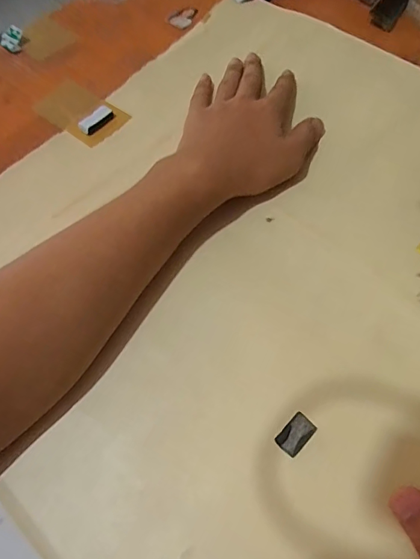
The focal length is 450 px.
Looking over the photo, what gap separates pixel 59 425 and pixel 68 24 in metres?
0.379

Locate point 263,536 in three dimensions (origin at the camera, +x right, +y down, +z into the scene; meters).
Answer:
(0.028, 0.135, 0.234)

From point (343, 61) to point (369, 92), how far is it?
46mm

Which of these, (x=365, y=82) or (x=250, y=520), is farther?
(x=365, y=82)

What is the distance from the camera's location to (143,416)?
26.8 cm

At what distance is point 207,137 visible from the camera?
321 mm

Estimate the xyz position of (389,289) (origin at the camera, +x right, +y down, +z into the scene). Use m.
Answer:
(0.123, 0.007, 0.306)

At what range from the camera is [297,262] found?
1.045 feet

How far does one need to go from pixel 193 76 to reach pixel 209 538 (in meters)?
0.372

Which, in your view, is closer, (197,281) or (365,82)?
(197,281)

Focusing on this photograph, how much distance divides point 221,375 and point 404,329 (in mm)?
123

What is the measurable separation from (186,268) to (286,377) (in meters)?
0.102

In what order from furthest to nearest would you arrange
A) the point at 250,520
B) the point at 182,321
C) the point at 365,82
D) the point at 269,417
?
1. the point at 365,82
2. the point at 182,321
3. the point at 269,417
4. the point at 250,520

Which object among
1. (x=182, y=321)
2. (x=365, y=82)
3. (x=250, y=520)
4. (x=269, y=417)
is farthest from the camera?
(x=365, y=82)

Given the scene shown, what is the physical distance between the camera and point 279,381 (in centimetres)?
27.4

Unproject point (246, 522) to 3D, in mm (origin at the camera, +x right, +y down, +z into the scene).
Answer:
(19, 130, 238)

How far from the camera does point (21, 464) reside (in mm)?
260

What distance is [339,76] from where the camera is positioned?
0.409 meters

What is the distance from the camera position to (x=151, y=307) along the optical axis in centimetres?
30.0

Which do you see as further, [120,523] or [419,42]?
[419,42]

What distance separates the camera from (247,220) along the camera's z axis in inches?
13.16

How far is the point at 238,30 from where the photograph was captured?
1.472ft

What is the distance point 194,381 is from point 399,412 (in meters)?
0.123
